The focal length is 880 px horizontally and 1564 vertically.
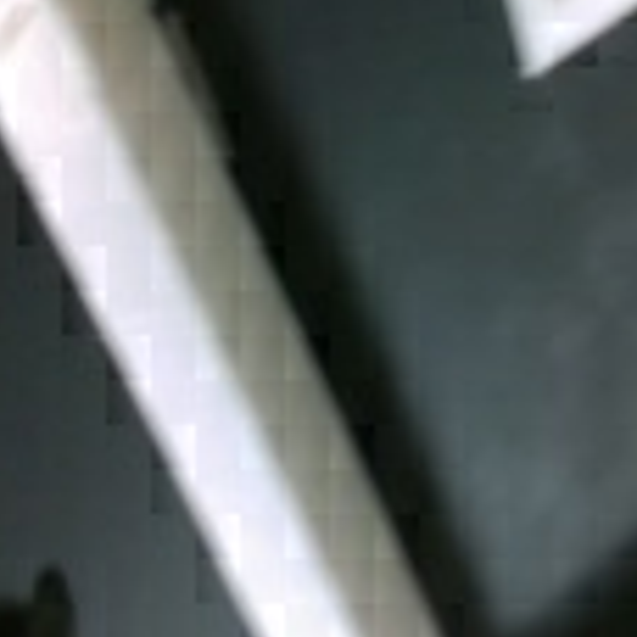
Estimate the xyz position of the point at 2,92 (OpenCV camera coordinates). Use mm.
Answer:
(-64, -26, 183)

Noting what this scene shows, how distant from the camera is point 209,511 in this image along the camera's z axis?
20.5 cm

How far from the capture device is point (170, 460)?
0.787 feet

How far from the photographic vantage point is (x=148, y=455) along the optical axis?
9.48 inches

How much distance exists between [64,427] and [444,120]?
0.114 meters

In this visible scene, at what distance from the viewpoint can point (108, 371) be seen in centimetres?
23.6

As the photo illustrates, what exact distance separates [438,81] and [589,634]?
3.67 inches

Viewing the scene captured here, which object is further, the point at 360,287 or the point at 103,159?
the point at 360,287

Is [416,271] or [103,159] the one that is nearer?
[103,159]

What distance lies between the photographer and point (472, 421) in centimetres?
21.6

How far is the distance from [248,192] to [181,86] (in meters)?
0.021

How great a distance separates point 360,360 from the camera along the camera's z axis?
21.8 cm

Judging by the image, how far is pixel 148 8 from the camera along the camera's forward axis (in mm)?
201

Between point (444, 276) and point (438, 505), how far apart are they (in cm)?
3.7

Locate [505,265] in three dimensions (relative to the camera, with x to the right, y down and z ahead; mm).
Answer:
(44, -7, 203)

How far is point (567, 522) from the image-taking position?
0.720 ft

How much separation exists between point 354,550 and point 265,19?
0.072 metres

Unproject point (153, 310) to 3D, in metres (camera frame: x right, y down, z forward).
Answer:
(-0.035, -0.001, 0.192)

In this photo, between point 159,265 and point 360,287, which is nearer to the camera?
point 159,265

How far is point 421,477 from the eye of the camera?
224 millimetres
